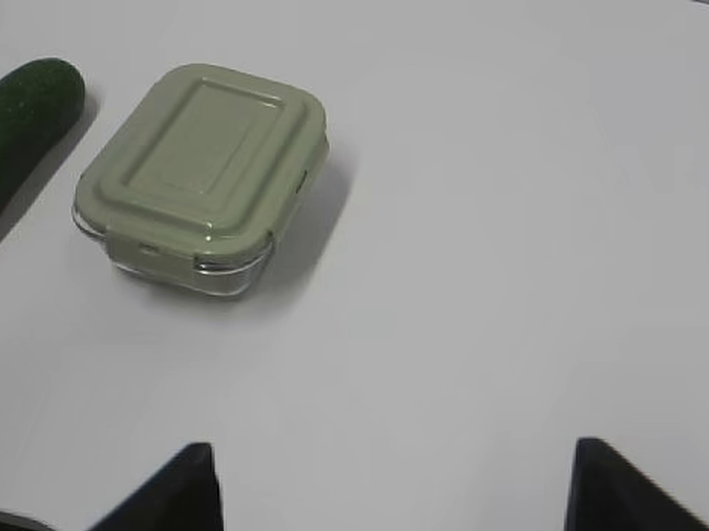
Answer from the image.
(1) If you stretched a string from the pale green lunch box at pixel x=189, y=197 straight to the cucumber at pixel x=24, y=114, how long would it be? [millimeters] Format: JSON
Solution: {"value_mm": 138}
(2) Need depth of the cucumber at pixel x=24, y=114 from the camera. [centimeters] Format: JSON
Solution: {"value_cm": 43.6}
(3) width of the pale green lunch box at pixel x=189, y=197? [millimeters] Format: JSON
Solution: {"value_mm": 105}
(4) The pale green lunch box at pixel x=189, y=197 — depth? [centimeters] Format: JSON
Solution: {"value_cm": 37.9}
